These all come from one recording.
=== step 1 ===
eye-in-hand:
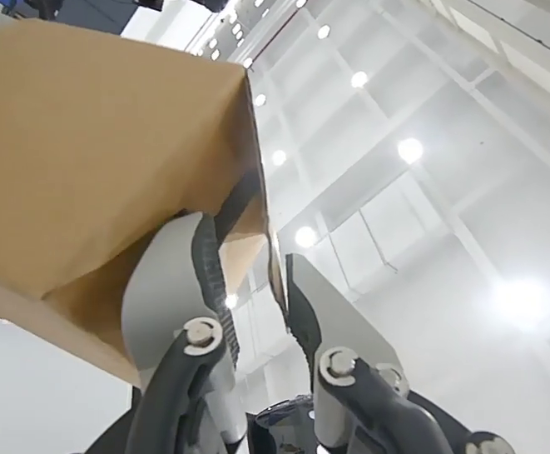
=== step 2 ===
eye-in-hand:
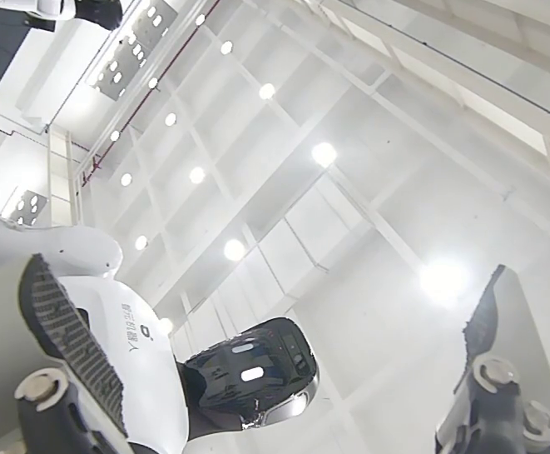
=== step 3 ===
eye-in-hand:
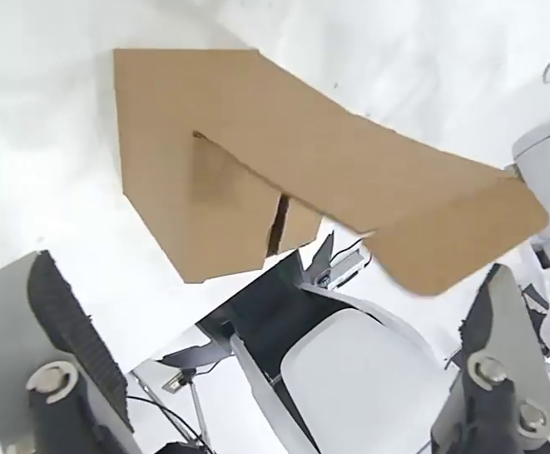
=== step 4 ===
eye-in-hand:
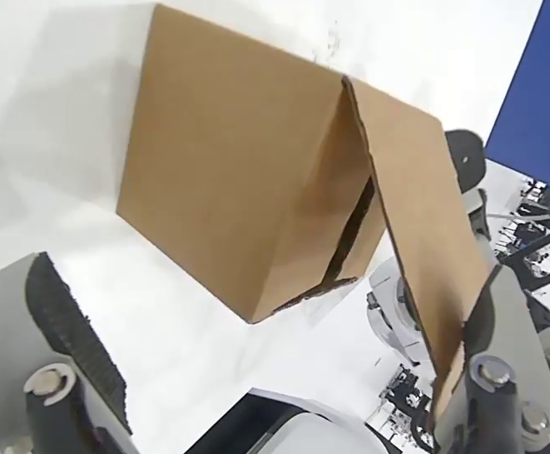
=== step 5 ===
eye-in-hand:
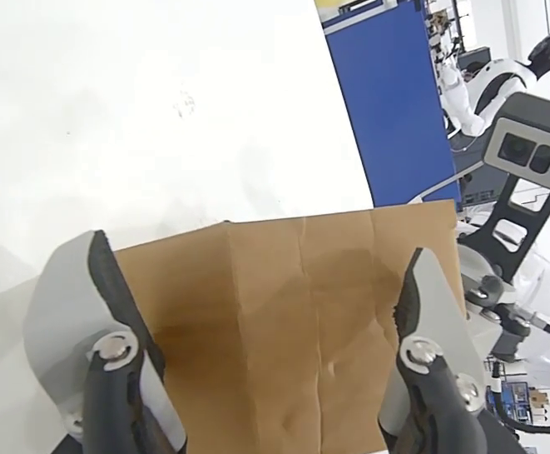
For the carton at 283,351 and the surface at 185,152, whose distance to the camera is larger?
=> The surface at 185,152
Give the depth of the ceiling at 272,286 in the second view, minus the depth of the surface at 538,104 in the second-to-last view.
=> 14.0 feet
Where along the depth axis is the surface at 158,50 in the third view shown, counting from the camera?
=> Roughly 0.7 feet
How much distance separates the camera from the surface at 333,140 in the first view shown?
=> Roughly 20.3 feet
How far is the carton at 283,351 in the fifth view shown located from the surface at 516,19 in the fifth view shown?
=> Roughly 26.7 feet
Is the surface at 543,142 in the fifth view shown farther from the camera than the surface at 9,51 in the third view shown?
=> Yes
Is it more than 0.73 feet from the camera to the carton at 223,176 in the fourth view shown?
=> No
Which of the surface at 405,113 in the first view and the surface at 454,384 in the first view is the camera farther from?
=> The surface at 405,113 in the first view
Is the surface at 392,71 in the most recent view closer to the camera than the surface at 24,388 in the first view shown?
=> No
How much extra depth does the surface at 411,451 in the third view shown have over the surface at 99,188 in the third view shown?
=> Roughly 0.6 feet
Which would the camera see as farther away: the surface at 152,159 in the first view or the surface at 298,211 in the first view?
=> The surface at 298,211 in the first view
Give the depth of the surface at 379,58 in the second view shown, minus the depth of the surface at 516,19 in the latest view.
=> -3.3 feet
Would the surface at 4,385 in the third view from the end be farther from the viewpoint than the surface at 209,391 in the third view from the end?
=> No
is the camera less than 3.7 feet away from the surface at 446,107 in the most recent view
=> No
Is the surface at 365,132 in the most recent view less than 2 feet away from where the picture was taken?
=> No
